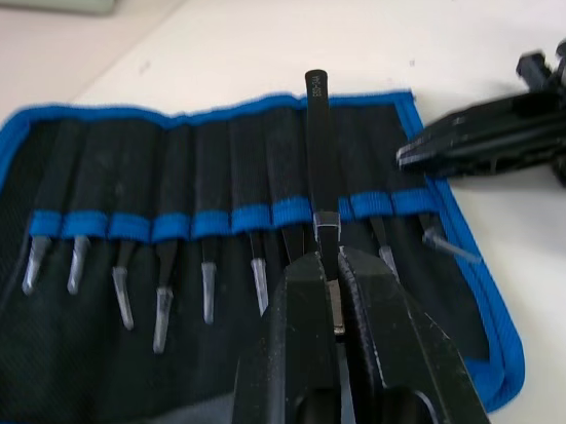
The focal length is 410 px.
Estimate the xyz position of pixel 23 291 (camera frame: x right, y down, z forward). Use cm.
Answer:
(-10.5, 3.2, 16.4)

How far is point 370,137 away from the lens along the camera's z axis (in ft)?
0.711

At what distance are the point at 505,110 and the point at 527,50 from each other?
0.116m

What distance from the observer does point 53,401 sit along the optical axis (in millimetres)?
140

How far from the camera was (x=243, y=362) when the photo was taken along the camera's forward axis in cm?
6.5

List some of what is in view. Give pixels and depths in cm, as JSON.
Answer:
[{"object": "tool roll", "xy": [216, 389], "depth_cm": 14.2}]

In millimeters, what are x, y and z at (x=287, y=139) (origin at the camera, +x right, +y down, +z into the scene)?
(2, -37, 209)

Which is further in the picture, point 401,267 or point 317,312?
point 401,267

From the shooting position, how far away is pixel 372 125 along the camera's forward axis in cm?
22.2

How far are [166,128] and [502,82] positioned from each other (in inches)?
7.84

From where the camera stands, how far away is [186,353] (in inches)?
5.92

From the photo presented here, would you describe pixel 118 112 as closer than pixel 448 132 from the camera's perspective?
No

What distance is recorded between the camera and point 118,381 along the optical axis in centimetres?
14.5

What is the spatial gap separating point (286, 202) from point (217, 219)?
3.2 centimetres

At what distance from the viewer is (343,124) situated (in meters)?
0.221

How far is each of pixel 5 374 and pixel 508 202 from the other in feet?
0.723

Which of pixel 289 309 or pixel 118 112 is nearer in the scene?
pixel 289 309

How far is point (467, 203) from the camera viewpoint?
0.623 feet
